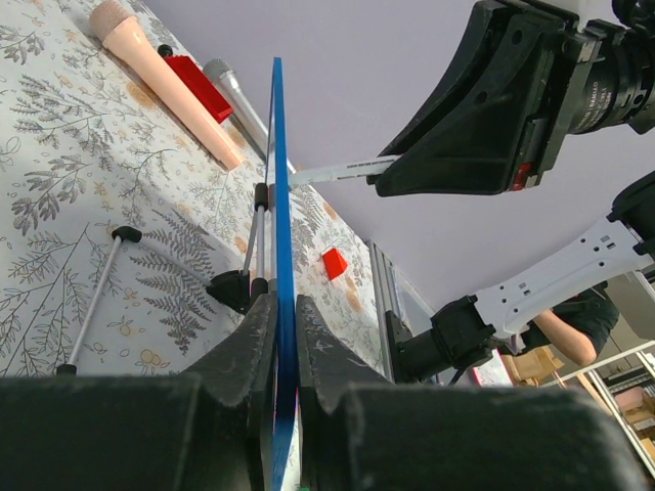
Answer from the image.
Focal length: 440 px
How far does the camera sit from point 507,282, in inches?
24
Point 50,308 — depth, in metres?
0.26
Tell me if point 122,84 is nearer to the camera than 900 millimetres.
Yes.
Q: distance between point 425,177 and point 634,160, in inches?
30
